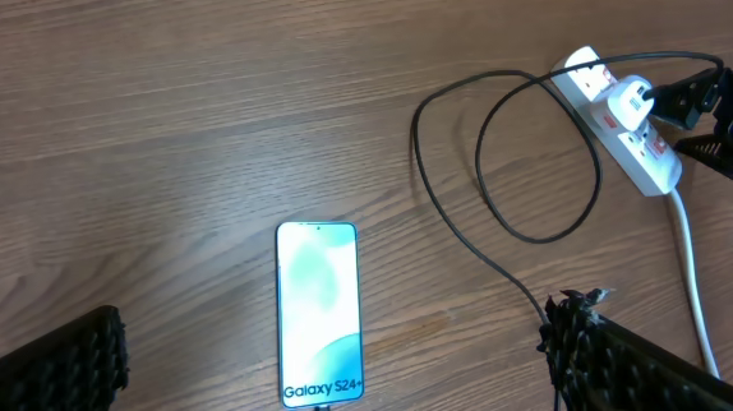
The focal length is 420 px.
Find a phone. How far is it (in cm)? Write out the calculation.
Location: (321, 309)
Edges: (277, 316), (360, 314)
Size in the image = sqrt((360 - 277)^2 + (316 - 314)^2) = 83 px
True size ≈ 7.6 cm
Distance from the camera = focal length * true size / size in the image = 420 * 7.6 / 83 = 38.5 cm
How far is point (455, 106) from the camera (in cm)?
46.2
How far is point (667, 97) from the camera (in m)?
0.47
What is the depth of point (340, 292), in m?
0.38
